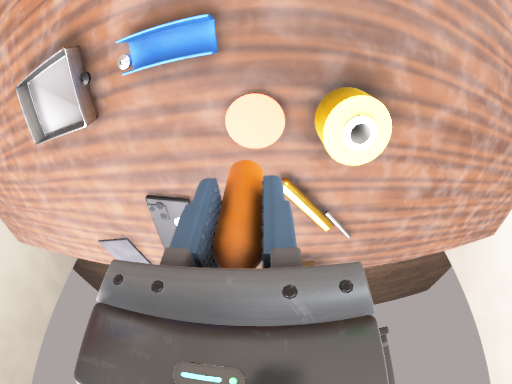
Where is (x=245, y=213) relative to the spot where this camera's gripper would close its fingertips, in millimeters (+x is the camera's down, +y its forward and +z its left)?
(5, -26, -3)

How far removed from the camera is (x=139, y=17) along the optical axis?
0.146m

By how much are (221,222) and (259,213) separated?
2.1 cm

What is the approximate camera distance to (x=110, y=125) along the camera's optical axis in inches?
8.94

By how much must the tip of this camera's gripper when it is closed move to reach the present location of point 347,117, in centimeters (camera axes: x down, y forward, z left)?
(-7.8, 5.3, -9.7)

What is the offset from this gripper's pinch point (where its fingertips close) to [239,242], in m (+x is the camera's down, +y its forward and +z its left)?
(0.017, -0.039, -0.001)

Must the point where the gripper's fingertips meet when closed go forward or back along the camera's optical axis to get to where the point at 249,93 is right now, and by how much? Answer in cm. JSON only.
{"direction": "forward", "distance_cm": 7.5}

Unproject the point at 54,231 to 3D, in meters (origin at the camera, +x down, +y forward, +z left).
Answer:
(0.113, 0.403, 0.578)

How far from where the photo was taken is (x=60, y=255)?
1.355 metres

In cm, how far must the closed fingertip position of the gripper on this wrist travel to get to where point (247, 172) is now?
1.9

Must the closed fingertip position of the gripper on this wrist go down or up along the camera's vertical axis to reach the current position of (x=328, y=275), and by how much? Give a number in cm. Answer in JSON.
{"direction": "down", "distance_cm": 2.1}

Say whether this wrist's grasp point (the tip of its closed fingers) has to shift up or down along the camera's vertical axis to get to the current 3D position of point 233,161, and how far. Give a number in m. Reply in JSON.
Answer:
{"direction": "up", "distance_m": 0.044}

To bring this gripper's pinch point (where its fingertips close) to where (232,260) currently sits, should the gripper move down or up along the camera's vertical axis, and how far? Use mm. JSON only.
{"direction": "down", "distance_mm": 24}

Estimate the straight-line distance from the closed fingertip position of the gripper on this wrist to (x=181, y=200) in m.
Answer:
0.195

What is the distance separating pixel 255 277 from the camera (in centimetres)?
6.3

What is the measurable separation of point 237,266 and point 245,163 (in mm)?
77

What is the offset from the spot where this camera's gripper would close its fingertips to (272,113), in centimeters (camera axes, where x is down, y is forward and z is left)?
(-9.0, 8.6, -2.6)

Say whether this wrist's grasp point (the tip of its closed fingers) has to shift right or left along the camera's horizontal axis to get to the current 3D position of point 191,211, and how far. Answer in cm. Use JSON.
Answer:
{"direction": "left", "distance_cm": 2.3}

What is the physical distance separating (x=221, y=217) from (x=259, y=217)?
20 millimetres

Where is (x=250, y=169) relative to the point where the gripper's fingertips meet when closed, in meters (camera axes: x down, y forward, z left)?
(-0.020, 0.007, -0.004)
